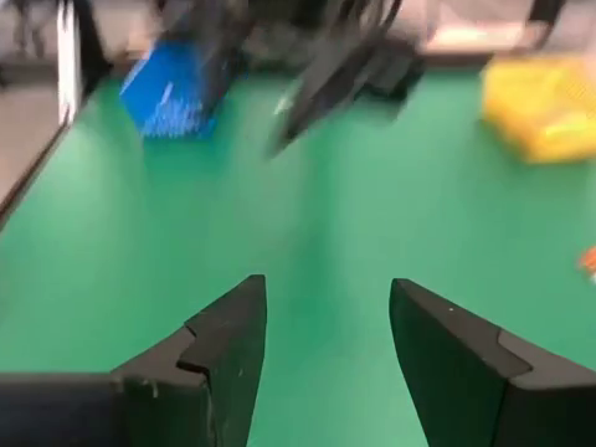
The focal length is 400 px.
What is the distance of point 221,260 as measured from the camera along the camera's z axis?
0.352 meters

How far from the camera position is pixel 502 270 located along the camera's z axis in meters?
0.343

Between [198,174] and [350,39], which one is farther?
[198,174]

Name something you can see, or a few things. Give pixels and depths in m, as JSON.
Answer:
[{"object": "blue tray", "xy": [175, 86], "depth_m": 0.582}]

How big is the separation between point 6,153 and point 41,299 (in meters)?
0.265

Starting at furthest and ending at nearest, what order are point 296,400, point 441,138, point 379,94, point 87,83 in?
point 87,83, point 441,138, point 379,94, point 296,400

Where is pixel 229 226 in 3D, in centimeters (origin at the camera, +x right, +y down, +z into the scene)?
(-6.6, 0.3, 38.4)

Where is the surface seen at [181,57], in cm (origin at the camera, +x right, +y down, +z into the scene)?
(-16.4, -23.4, 56.6)

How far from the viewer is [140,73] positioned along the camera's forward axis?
1.651ft

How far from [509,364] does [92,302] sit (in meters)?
0.325

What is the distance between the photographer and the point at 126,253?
0.358 metres

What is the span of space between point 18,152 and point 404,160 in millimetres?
465

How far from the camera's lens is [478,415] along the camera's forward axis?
0.213ft

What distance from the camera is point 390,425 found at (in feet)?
0.807

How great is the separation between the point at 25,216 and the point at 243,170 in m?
0.225

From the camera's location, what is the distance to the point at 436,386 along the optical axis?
0.260 ft

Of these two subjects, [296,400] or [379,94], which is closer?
[296,400]

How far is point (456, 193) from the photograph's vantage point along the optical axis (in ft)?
1.373
